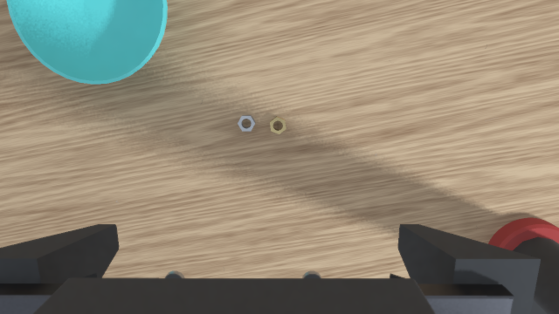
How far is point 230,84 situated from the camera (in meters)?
0.38

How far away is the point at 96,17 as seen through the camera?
358 millimetres

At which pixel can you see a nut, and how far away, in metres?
(278, 130), 0.379 metres

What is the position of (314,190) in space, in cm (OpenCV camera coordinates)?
(3.8, 3.8, 40.2)

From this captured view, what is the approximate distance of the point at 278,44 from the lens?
0.36 m

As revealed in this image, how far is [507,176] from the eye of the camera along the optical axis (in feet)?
1.29

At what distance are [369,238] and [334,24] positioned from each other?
0.24 m

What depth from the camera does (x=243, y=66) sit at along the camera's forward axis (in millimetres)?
371

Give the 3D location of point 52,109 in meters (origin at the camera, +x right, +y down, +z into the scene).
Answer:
(-0.242, -0.051, 0.386)

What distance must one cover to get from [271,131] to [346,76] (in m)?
0.10

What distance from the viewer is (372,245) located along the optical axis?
0.42 m

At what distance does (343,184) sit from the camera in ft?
1.31

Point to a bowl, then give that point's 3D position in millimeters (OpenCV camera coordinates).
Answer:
(91, 35), at (-189, -122, 362)

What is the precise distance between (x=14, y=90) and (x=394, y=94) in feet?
1.31

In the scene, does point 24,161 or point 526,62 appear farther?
point 24,161

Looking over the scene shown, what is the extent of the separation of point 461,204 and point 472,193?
0.055 ft

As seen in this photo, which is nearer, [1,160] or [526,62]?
[526,62]

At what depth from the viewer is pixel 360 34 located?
0.36m
